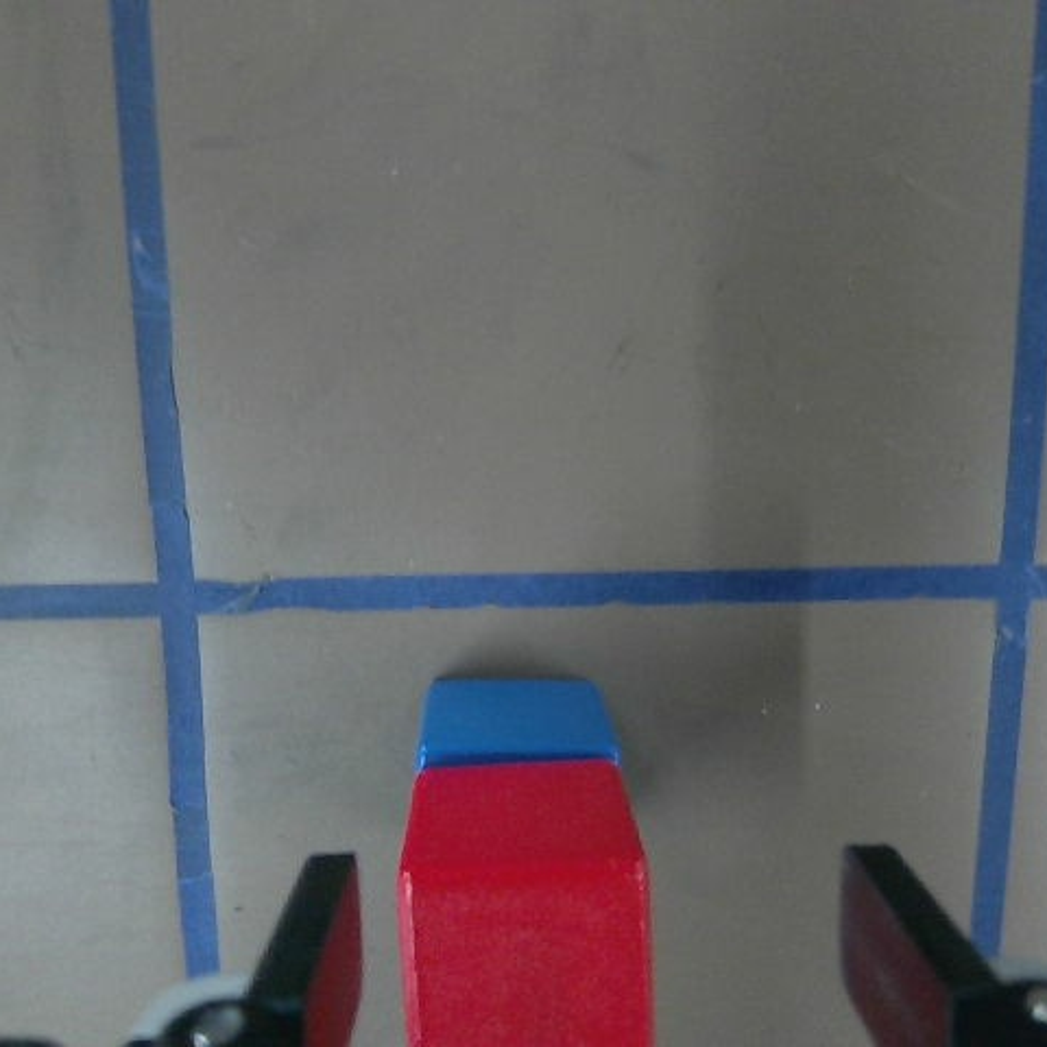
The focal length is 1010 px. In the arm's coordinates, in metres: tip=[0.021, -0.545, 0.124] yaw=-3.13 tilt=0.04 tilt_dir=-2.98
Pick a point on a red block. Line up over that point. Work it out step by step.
Red block: at (524, 867)
Spot straight below the gripper: (556, 713)
Error right in the picture ≈ -0.010 m
Error up in the picture ≈ -0.013 m
Picture right, in the arm's axes = (cos(yaw), sin(yaw)) = (cos(-3.13), sin(-3.13)) = (-1.000, -0.012)
Picture up, in the arm's axes = (-sin(yaw), cos(yaw)) = (0.012, -1.000)
Move = error right × picture right + error up × picture up = -0.010 × (-1.000, -0.012) + (-0.013) × (0.012, -1.000) = (0.010, 0.013) m
Target = tip + move = (0.021, -0.545) + (0.010, 0.013) = (0.031, -0.532) m
Length of the move = √(0.010² + 0.013²) = 0.016 m
Lined up before the move (within 0.02 m)? 0.016 < 0.02, so yes
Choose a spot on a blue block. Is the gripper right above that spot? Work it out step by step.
Blue block: at (480, 720)
Spot straight below the gripper: (556, 713)
Error right in the picture ≈ -0.019 m
Error up in the picture ≈ -0.003 m
Picture right, in the arm's axes = (cos(yaw), sin(yaw)) = (cos(-3.13), sin(-3.13)) = (-1.000, -0.012)
Picture up, in the arm's axes = (-sin(yaw), cos(yaw)) = (0.012, -1.000)
Move = error right × picture right + error up × picture up = -0.019 × (-1.000, -0.012) + (-0.003) × (0.012, -1.000) = (0.019, 0.003) m
Target = tip + move = (0.021, -0.545) + (0.019, 0.003) = (0.040, -0.542) m
Length of the move = √(0.019² + 0.003²) = 0.019 m
Lined up (within 0.02 m)? 0.019 < 0.02, so yes
